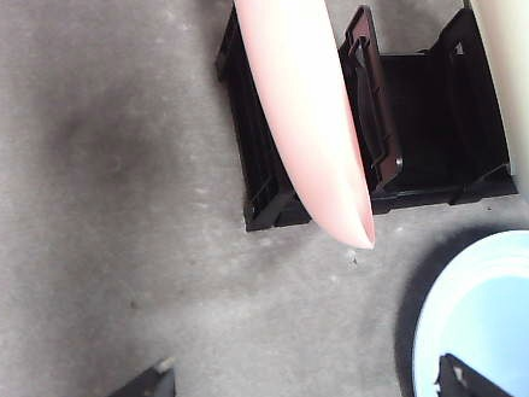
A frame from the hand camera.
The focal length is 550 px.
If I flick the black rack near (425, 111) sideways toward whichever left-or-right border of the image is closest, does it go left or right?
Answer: right
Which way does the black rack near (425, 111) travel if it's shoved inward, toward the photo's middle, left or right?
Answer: left
